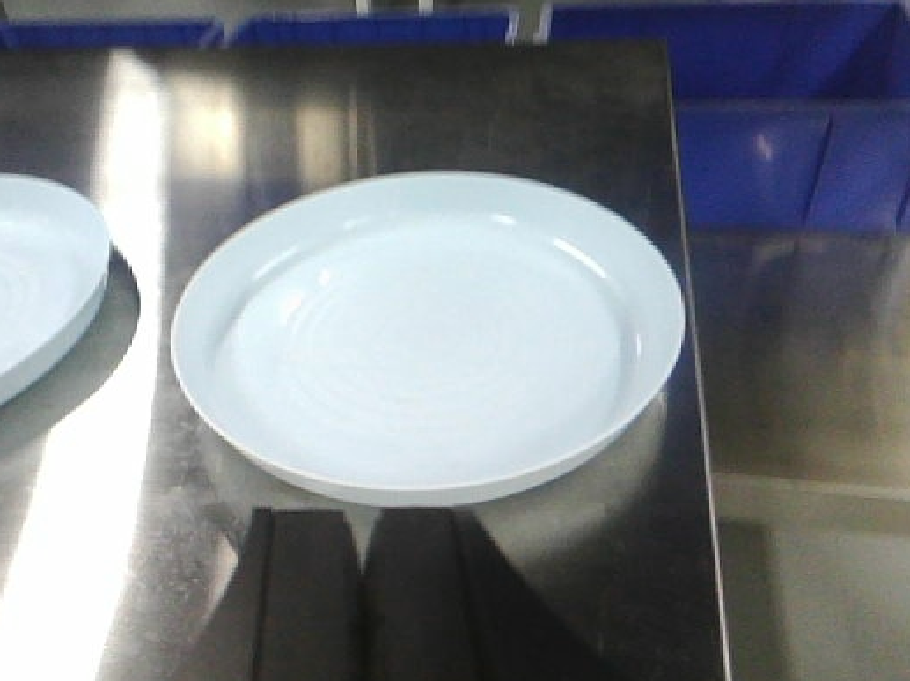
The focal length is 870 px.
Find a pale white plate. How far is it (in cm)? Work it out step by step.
Pixel: (430, 336)
Opposite edges: (171, 338), (682, 338)
Size in pixels = 682 - 171 = 511 px
Real size ≈ 18.0 cm
Distance from the camera = focal length * real size / size in pixels = 870 * 18.0 / 511 = 30.6 cm
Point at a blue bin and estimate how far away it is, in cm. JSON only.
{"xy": [840, 67], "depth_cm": 111.7}
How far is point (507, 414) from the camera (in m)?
0.298
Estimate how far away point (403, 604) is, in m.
0.090
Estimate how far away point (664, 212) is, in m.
0.381
